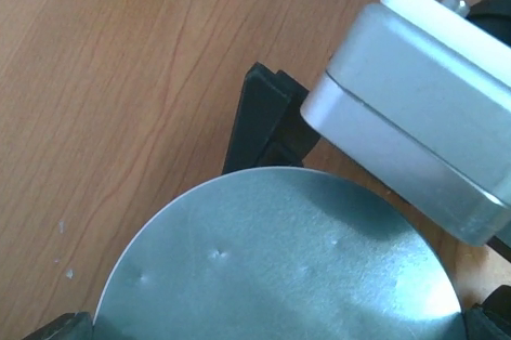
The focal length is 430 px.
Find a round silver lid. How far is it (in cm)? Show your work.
Position in the image: (276, 311)
Edge pixels: (99, 306), (459, 306)
Size in the image = 459 − 99 = 360 px
Real size ≈ 7.9 cm
Depth = focal length × real size / size in the image = 430 × 7.9 / 360 = 9.4 cm
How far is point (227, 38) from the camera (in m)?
0.240
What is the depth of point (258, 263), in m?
0.094
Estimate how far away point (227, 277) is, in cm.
9.4
